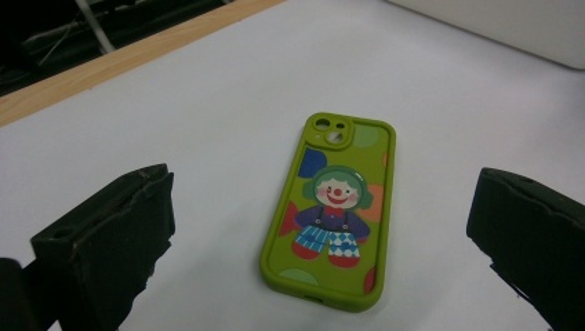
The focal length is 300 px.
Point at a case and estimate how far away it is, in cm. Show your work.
Pixel: (331, 207)
Edges: (278, 202), (388, 220)
Apparent span = √((388 - 278)² + (220 - 202)²) = 111 px
Actual span ≈ 7.4 cm
Depth = focal length × actual span / apparent span = 300 × 7.4 / 111 = 20.0 cm
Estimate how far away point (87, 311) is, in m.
0.059
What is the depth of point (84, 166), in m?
0.253
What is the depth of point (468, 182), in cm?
22.4
